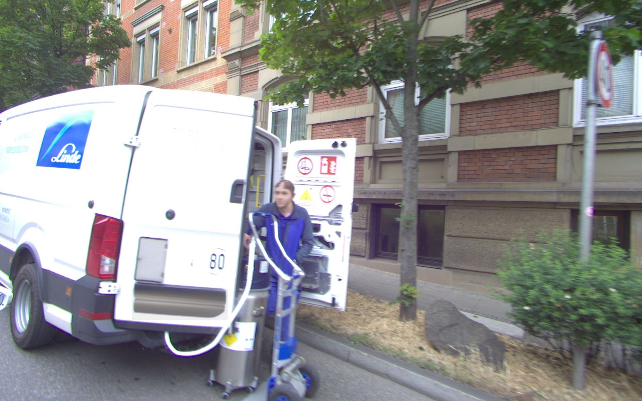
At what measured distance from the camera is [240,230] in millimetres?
2433

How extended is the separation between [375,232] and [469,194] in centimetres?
228

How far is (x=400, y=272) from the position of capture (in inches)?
279

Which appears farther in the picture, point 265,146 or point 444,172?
point 444,172

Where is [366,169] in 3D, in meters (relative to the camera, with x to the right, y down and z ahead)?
(1.05, -0.91, 7.78)

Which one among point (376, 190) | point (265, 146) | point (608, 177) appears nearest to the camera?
point (265, 146)

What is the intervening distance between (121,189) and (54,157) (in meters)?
1.16

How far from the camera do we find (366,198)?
299 inches

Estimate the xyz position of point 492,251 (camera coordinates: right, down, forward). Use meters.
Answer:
(3.16, 0.76, 6.13)

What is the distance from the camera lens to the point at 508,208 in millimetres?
6069

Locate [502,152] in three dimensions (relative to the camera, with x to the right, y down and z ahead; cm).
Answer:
(338, -103, 620)

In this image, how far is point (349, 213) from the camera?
342cm

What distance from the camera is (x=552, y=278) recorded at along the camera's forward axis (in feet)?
9.32

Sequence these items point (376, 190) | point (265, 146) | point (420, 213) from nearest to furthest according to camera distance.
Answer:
point (265, 146)
point (420, 213)
point (376, 190)

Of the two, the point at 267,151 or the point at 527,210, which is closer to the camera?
the point at 267,151

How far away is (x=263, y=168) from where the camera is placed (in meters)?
3.98

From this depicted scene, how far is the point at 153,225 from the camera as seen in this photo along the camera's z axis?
237cm

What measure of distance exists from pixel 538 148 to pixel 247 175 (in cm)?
561

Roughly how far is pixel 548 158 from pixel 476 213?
1.47 metres

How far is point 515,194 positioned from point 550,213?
2.02 feet

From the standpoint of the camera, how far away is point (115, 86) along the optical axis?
8.61ft

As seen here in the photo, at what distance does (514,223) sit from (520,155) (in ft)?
3.92

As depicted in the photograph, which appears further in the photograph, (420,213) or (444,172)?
(444,172)
